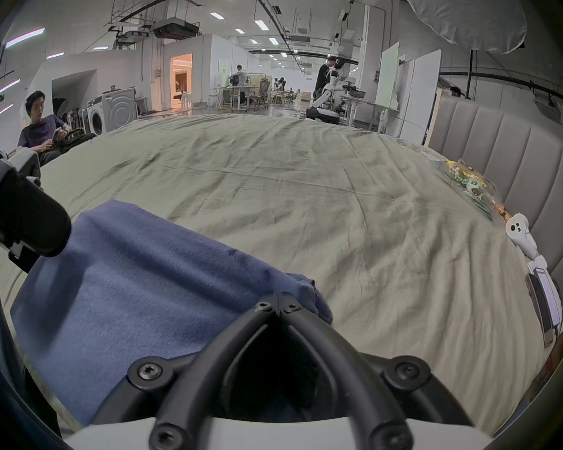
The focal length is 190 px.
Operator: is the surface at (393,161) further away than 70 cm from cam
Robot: No.
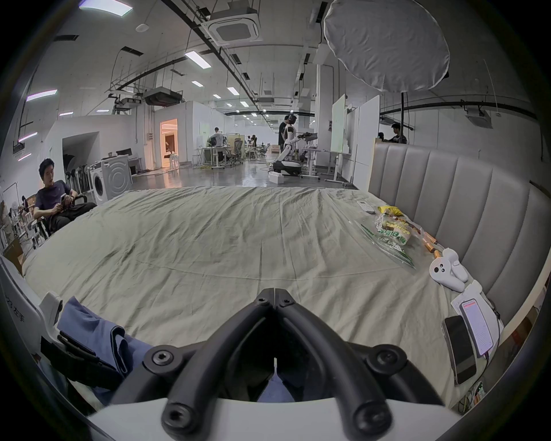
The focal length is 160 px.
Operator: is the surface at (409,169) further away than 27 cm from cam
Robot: Yes.
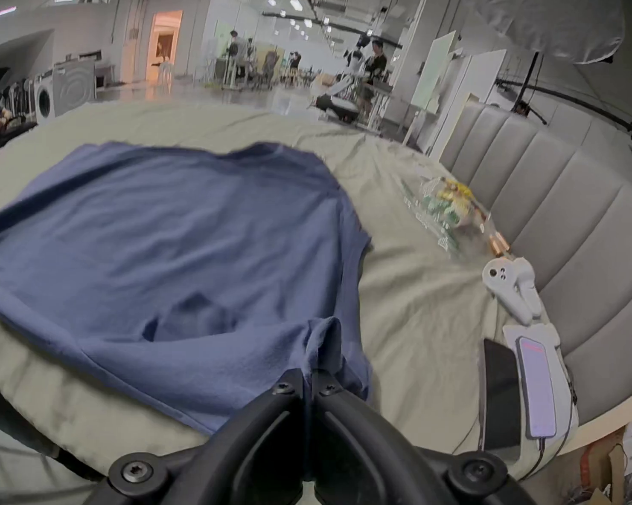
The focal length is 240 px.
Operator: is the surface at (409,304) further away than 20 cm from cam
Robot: Yes.
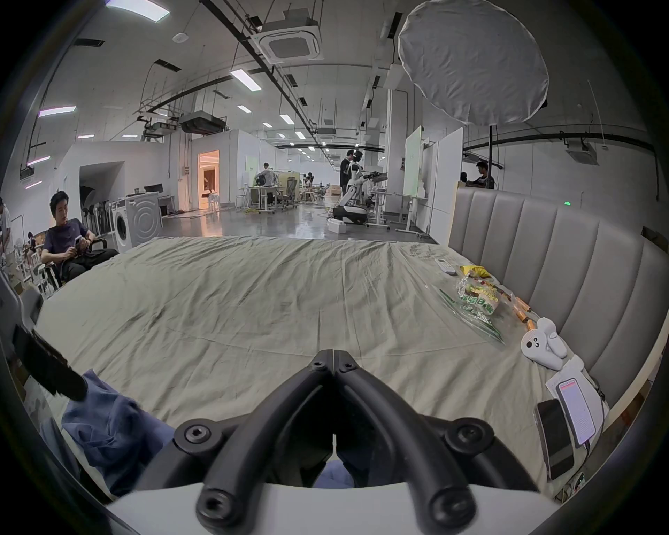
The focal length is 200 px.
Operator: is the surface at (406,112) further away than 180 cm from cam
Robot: Yes.
